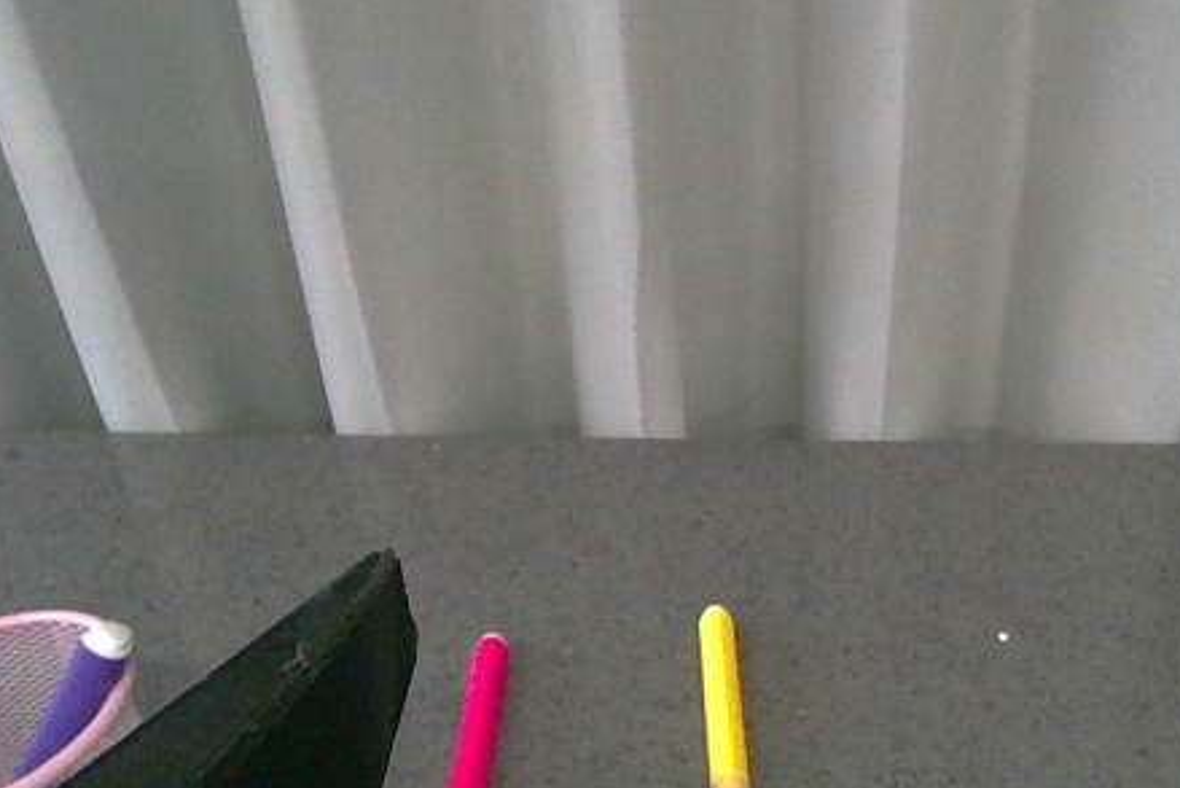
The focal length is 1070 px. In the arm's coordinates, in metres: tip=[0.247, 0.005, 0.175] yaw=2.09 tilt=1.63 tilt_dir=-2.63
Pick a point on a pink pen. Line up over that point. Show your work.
Pink pen: pixel (469, 770)
Going straight down, the gripper lands: below the picture
Error right in the picture ~ -0.127 m
Error up in the picture ~ 0.225 m
Picture right, in the arm's axes = (cos(yaw), sin(yaw)) = (cos(2.09), sin(2.09)) = (-0.496, 0.868)
Picture up, in the arm's axes = (-sin(yaw), cos(yaw)) = (-0.868, -0.496)
Move = error right * picture right + error up * picture up = -0.127 * (-0.496, 0.868) + 0.225 * (-0.868, -0.496) = (-0.132, -0.222) m
New position = tip + move = (0.247, 0.005) + (-0.132, -0.222) = (0.115, -0.217) m
Length of the move = sqrt((-0.132)**2 + (-0.222)**2) = 0.258 m
Lined up before moving (within 0.02 m)? 0.258 >= 0.02, so no
